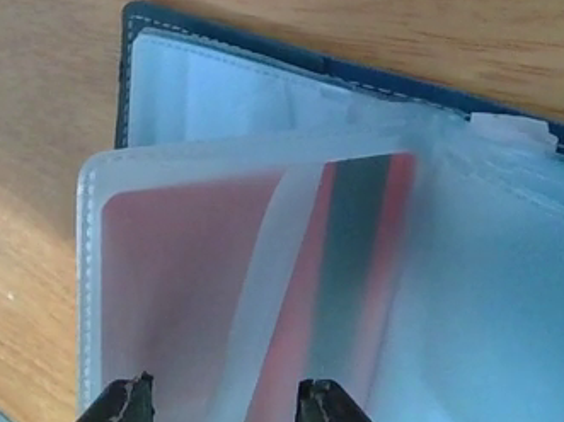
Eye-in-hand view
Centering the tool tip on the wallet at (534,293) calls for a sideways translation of 44 mm to the right.
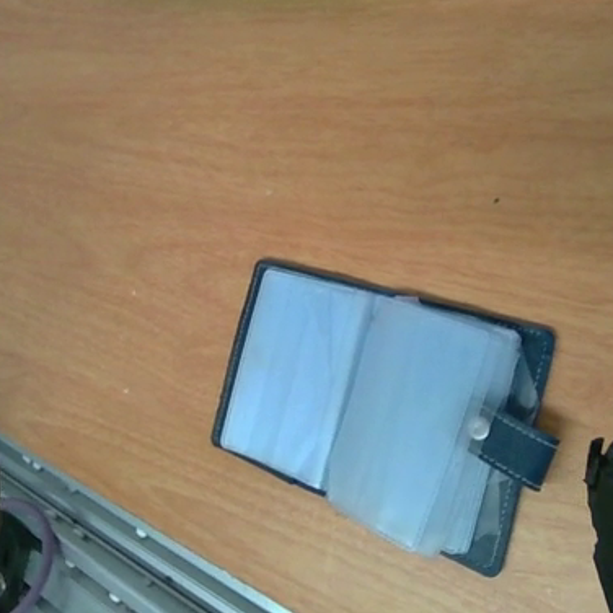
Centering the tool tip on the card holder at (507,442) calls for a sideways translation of 84 mm to the right.
